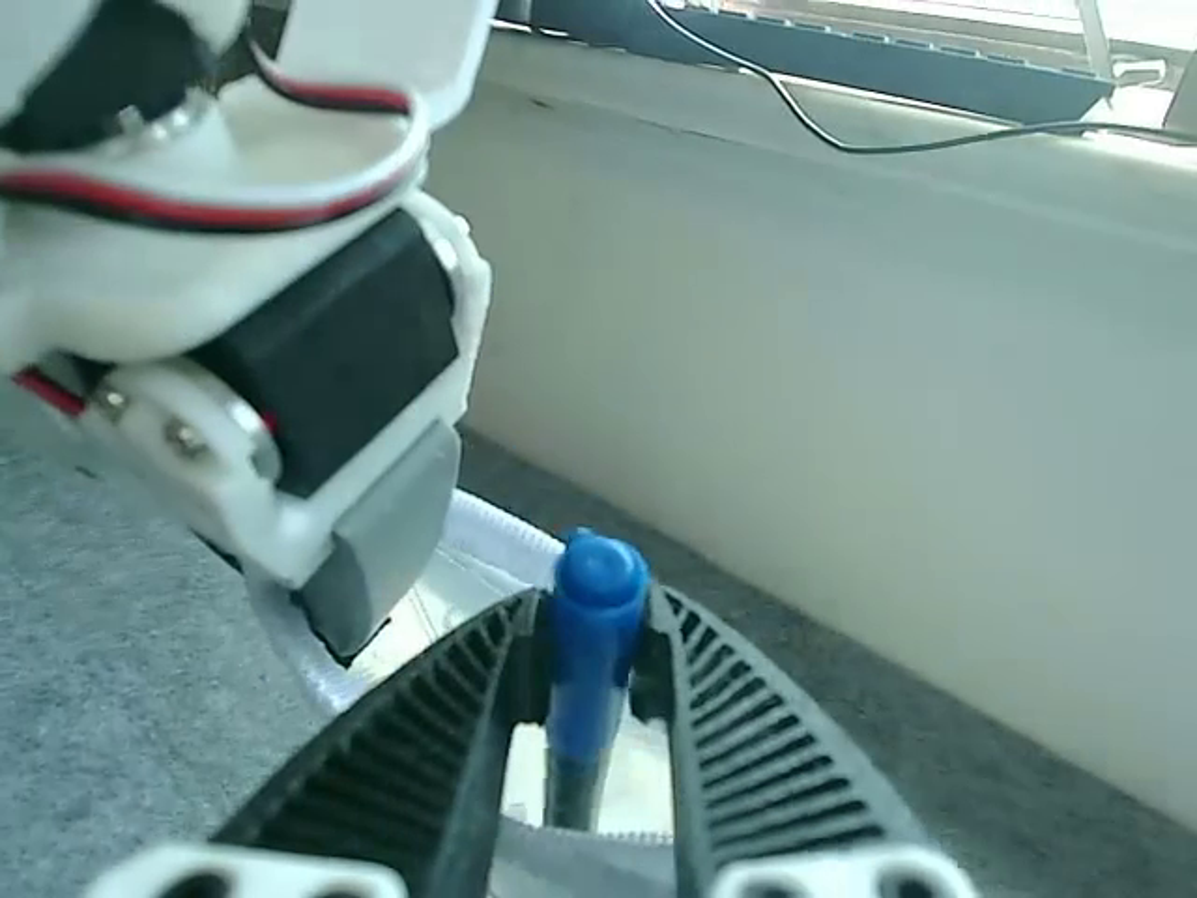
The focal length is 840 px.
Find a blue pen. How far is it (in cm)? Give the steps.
Pixel: (601, 579)
Opposite edges: (553, 675), (626, 690)
Size in the image = √((626 - 553)² + (690 - 675)²) = 75 px
Physical size ≈ 1.1 cm
Distance from the camera = focal length × physical size / size in the image = 840 × 1.1 / 75 = 12.3 cm
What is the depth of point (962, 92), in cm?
35.2
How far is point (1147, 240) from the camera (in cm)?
32.2
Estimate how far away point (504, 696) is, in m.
0.11
